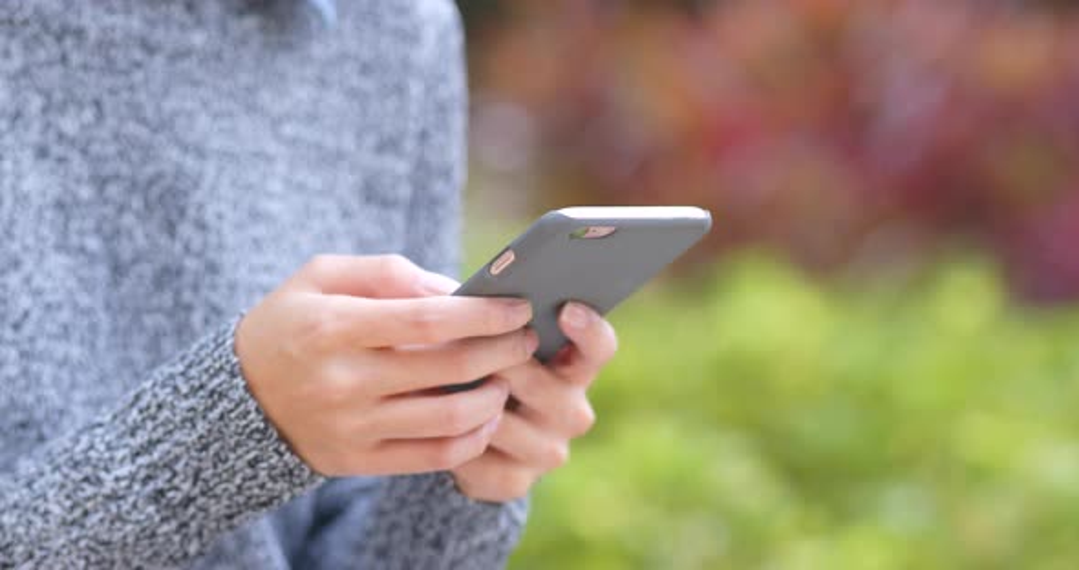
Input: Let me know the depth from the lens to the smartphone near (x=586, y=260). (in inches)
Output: 33.7
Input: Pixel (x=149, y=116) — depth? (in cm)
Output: 94.6
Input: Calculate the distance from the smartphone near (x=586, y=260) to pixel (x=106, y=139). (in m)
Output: 0.209
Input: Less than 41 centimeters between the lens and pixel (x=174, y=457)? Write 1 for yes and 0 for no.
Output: 0
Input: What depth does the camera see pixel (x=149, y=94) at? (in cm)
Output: 94.7
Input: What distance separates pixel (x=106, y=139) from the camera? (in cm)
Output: 93.4
